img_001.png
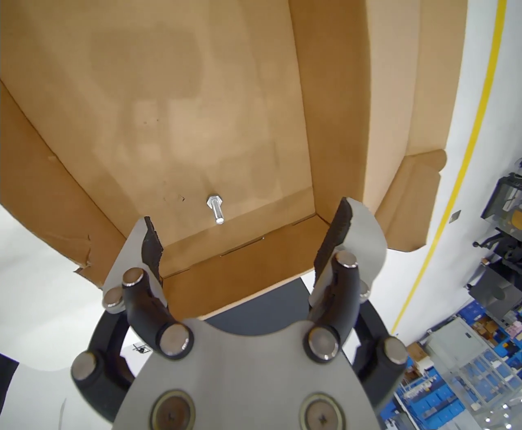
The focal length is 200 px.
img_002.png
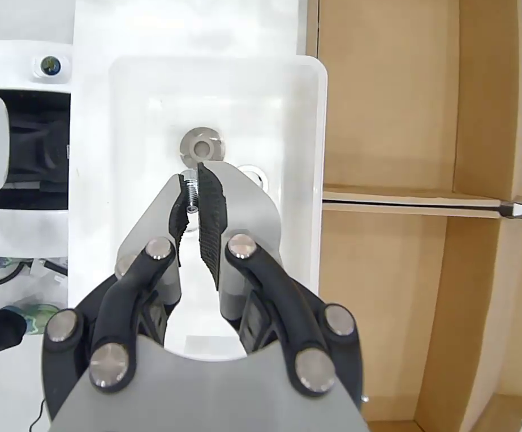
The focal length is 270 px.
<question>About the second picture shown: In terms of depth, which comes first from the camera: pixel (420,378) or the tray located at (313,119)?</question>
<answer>tray located at (313,119)</answer>
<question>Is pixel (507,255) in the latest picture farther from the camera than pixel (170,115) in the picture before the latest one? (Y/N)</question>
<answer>Y.</answer>
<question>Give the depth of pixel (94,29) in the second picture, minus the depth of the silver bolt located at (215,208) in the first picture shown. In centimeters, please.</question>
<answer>9.5</answer>
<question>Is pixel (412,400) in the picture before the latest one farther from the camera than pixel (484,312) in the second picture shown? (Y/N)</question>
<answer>Y.</answer>
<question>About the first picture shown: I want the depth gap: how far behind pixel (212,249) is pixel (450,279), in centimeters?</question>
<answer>237.5</answer>
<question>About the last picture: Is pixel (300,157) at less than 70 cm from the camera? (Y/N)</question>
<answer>Y.</answer>
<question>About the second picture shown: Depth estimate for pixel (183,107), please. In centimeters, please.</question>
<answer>31.3</answer>
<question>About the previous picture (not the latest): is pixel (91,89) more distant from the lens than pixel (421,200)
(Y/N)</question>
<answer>N.</answer>
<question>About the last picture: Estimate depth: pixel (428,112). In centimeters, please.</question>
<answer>35.9</answer>
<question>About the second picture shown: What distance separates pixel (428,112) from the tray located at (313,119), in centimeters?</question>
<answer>19.3</answer>
